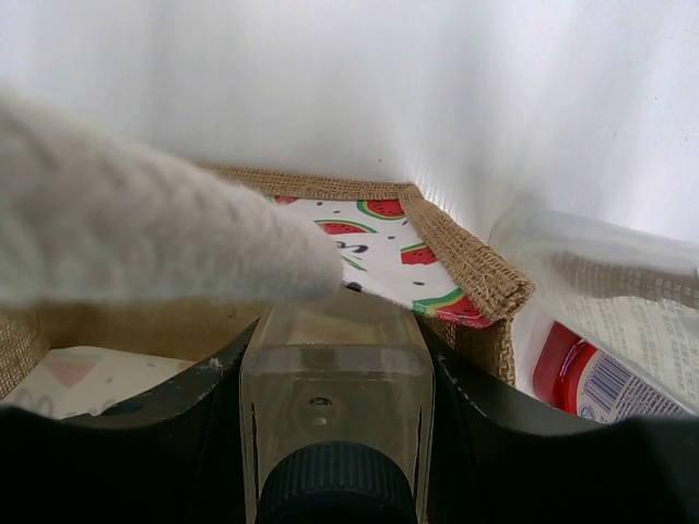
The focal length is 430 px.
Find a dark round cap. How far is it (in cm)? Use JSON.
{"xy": [339, 483], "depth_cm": 8.8}
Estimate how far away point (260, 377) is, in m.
0.100
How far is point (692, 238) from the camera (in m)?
0.263
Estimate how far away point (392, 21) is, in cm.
22.3
